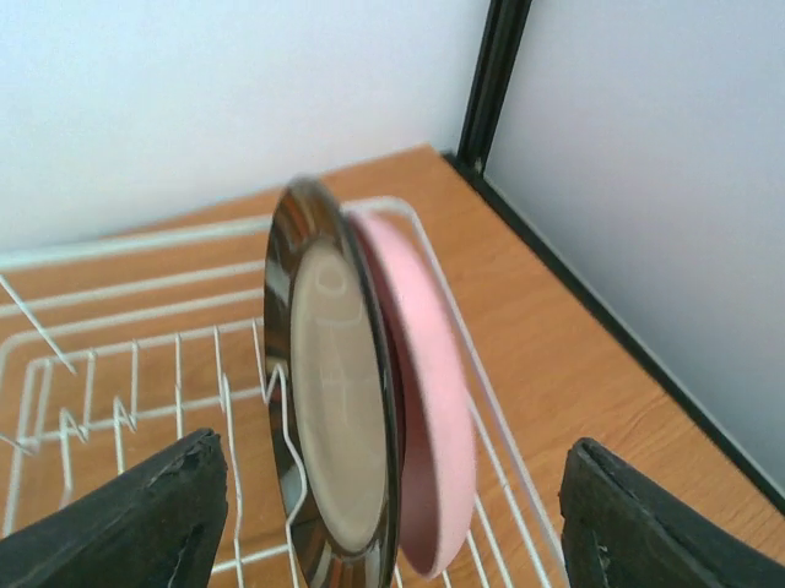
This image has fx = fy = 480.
[request] Which vertical adjustment, up or down in the camera picture, aims the jaws straight at the pink plate near (439, 466)?
[reply] down
[request] Quick one: is the black-rimmed round plate near (325, 339) leftward of the tool tip? Yes or no?
[reply] yes
[request] What's the distance to the black-rimmed round plate near (325, 339) from the camera position? Roughly is fine.
[reply] 29 centimeters
[request] In this picture, the pink plate near (439, 466) is left of the gripper or right?
[reply] right
[request] From the jaws, how far left or right is the rack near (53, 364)? Roughly is fine.
[reply] left by 28 centimeters
[request] How far ahead of your fingertips is the pink plate near (439, 466), counting only the way the gripper faces? Roughly is fine.
[reply] 6 centimeters
